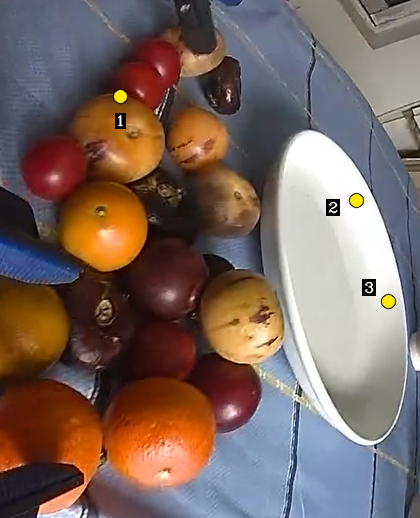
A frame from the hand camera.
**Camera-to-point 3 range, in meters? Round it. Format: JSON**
{"value_m": 0.44}

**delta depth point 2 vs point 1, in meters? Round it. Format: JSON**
{"value_m": 0.23}

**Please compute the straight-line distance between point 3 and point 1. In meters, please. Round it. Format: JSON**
{"value_m": 0.35}

